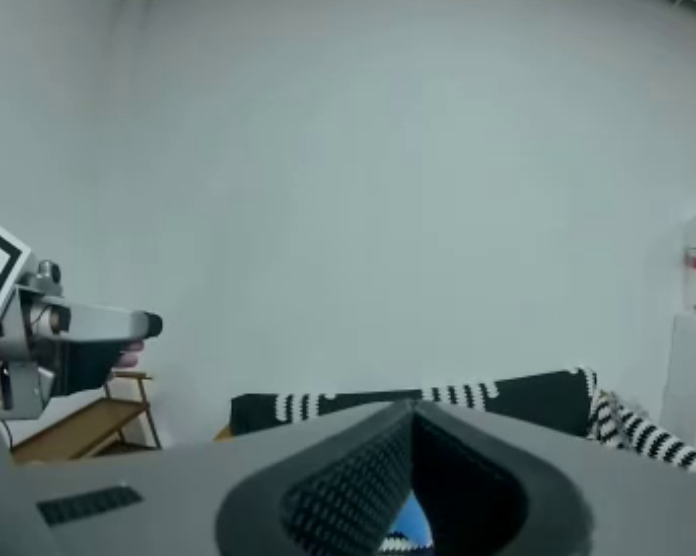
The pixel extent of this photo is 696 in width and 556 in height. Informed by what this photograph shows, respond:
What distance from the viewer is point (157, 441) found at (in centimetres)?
137.1

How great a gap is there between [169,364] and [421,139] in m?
1.494

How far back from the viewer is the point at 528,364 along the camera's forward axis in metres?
1.168

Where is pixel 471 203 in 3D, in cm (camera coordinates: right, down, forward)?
(48.0, -29.3, 113.0)

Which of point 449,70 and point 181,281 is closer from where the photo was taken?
point 449,70

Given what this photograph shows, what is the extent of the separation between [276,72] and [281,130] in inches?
10.87

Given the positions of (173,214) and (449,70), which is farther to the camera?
(173,214)

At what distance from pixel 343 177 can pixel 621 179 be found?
1.258 metres

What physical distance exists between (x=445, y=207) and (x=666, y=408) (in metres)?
1.642

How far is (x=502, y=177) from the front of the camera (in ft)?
3.611

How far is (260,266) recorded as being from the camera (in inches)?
50.46

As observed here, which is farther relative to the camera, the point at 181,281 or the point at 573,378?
the point at 181,281

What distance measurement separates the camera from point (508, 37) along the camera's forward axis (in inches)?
40.12

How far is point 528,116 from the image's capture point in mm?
1053

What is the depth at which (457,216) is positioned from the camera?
114.4 centimetres

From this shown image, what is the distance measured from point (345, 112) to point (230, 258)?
75.8 cm

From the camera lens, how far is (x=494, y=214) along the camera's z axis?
112.2 centimetres

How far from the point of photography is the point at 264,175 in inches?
48.85

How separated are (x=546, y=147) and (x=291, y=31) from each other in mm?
1235

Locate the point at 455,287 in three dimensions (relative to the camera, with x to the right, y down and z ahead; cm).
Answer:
(42.1, 4.0, 117.6)

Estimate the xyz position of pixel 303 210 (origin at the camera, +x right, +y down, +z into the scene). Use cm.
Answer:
(-18.1, -26.6, 123.1)
